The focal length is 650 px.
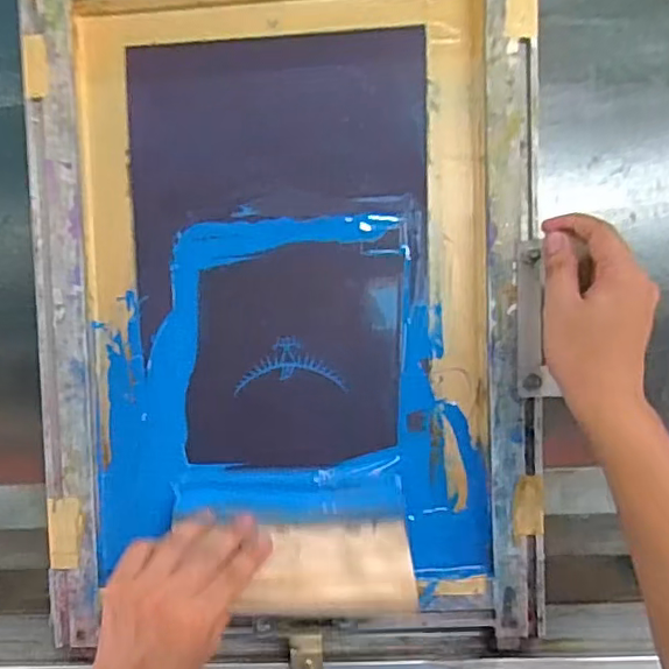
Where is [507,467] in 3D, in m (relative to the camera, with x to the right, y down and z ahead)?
(0.134, 0.106, 0.515)

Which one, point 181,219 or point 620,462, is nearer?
point 620,462

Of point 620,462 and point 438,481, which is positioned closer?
point 620,462

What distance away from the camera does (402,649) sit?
509mm

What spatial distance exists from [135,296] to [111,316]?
1.04 inches

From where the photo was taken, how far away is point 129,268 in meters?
0.540

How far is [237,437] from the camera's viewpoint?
53.5 cm

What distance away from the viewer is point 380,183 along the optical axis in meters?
0.559

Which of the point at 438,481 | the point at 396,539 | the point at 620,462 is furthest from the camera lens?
the point at 438,481

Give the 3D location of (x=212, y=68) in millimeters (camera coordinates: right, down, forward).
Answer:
(-99, -208, 550)

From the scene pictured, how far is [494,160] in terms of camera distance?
533mm

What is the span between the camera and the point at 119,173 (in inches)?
21.37

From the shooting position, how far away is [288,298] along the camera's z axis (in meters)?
0.546

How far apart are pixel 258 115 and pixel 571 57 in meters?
0.246

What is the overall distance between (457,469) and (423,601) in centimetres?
11.1

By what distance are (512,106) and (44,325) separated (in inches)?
15.54

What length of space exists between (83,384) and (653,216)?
469mm

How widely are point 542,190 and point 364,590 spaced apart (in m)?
0.345

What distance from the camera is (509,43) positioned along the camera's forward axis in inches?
21.09

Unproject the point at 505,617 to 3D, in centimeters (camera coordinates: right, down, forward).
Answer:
(13.5, 22.4, 50.5)

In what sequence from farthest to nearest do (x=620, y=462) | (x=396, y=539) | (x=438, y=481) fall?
(x=438, y=481)
(x=396, y=539)
(x=620, y=462)

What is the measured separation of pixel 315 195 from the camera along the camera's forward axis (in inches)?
22.00
